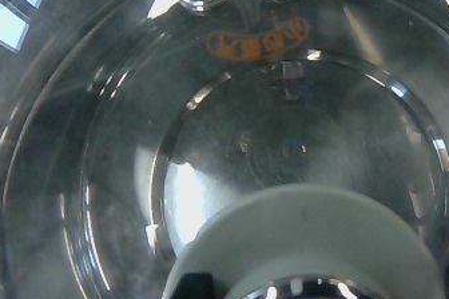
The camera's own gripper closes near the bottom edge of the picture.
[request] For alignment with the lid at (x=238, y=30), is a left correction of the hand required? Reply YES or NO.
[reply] YES
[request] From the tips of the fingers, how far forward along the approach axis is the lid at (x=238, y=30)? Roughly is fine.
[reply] 8cm
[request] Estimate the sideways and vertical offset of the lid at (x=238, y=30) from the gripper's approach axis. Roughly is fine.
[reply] left: 3cm, up: 7cm
